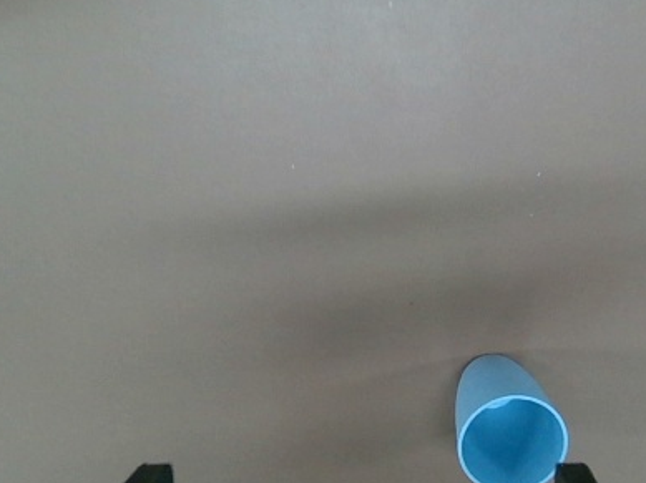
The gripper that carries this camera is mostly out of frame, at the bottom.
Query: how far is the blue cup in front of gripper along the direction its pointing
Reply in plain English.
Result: Counting only the direction the gripper points, the blue cup is ahead of the jaw tips by 354 mm.
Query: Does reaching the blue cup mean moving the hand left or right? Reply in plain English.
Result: The lateral correction needed for the blue cup is to the right.
